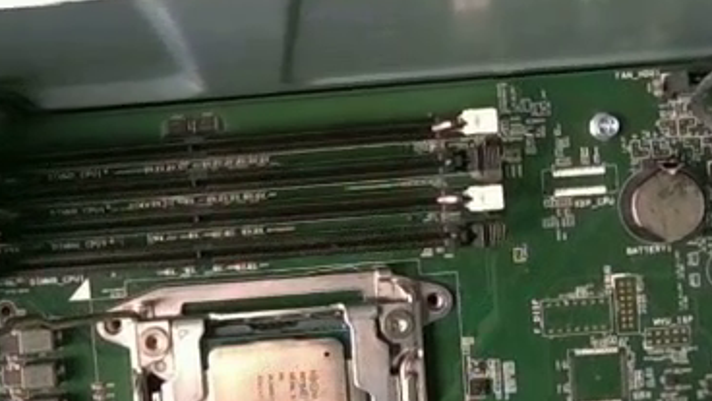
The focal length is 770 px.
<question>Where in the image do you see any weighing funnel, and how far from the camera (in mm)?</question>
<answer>I'd need a view that shows the weighing funnel, and this one doesn't.</answer>
<question>Report the depth value at the coin battery. In mm, please. Roughly is fine.</question>
<answer>213 millimetres</answer>
<question>Report the depth value at the socket seen at [136, 388]. In mm, please. Roughly is fine.</question>
<answer>218 millimetres</answer>
